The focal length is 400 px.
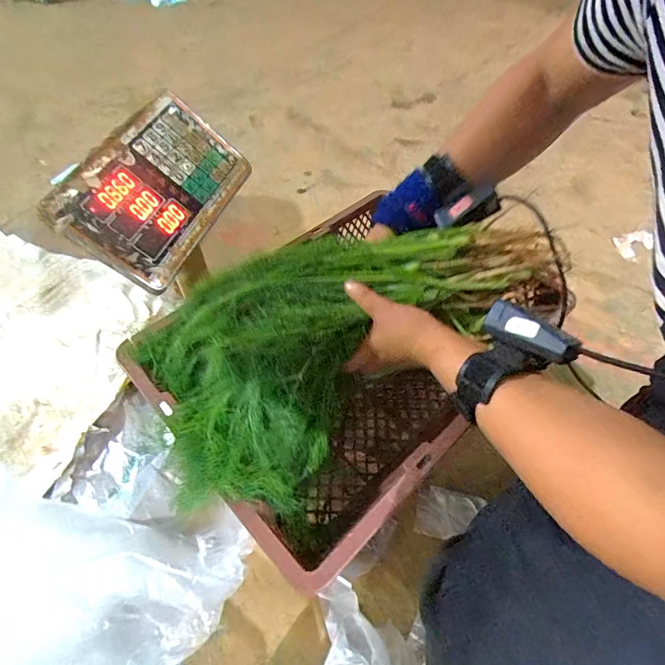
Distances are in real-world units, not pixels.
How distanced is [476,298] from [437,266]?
0.053m

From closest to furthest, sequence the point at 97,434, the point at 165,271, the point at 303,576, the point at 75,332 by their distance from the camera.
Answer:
the point at 303,576, the point at 165,271, the point at 97,434, the point at 75,332

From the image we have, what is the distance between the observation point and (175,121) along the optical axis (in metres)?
0.518

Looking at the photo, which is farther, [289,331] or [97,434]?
[97,434]

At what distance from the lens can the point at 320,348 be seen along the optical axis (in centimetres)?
40.0

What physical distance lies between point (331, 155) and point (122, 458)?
98.6 cm

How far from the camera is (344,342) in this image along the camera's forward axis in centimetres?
41.0

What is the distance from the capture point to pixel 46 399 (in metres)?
0.662

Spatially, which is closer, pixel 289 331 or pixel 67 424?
pixel 289 331

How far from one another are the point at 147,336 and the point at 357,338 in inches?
9.91

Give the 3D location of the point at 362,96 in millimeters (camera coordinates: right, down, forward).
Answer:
(112, -893, 1506)

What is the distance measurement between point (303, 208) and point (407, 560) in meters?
0.821

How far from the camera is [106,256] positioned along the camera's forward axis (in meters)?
0.448

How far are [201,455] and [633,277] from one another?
35.75 inches

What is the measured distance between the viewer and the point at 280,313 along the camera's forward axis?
394 millimetres

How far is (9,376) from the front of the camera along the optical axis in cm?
69.4

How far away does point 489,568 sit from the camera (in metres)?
0.283

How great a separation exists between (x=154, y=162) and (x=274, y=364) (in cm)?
30.9

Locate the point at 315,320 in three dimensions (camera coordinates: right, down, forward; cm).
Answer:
(-1.6, -1.2, 39.3)

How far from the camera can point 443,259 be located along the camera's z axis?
410 mm

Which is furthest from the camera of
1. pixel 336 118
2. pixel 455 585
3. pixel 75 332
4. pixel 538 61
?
pixel 336 118

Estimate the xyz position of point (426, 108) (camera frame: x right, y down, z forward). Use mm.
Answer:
(322, -768, 1363)

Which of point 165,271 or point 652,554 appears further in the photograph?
point 165,271
